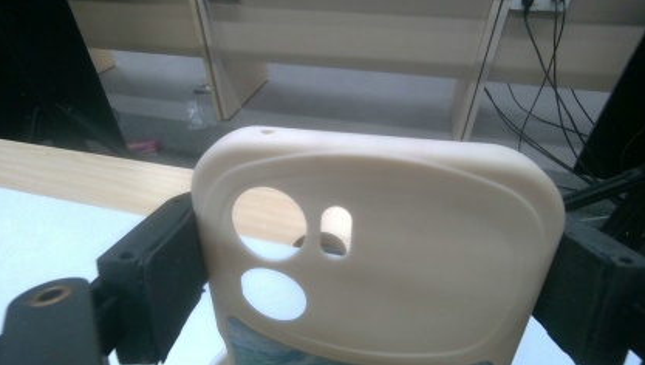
The cream phone case at [412, 252] vs point [174, 132], which is nearer the lens? Format: JSON
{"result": "cream phone case at [412, 252]"}
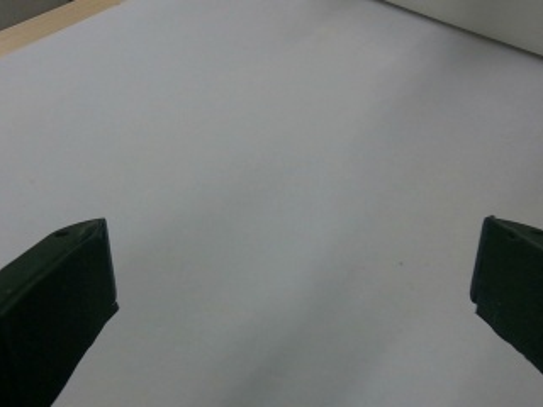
Point [542, 170] vs the white box at [533, 27], which is nearer the lens? Format: JSON
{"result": "point [542, 170]"}
